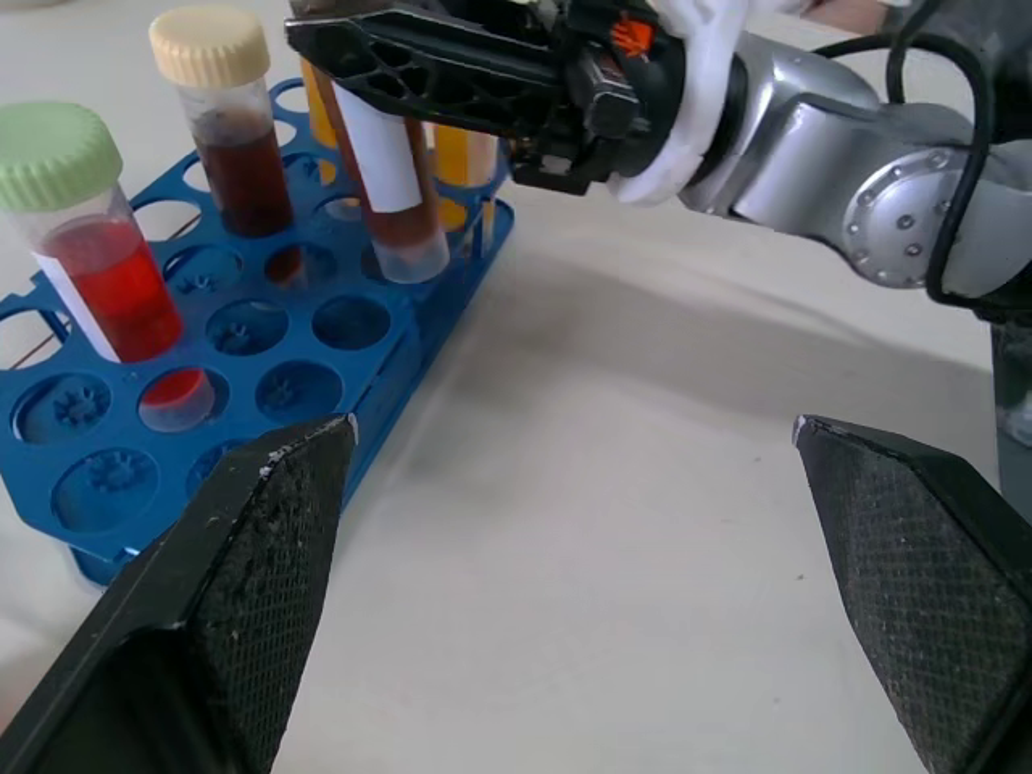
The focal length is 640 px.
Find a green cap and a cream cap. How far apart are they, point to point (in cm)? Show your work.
Green cap: pixel (58, 153), depth ≈ 16.2 cm
Cream cap: pixel (210, 47), depth ≈ 19.7 cm
Offset across the image ≈ 5.1 cm
Depth offset = 19.7 - 16.2 = 3.5 cm
Distance = √(offset across the image² + depth offset²) = √(5.1² + 3.5²) = 6.2 cm
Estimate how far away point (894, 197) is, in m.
0.210
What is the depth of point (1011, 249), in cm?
21.2
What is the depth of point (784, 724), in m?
0.203
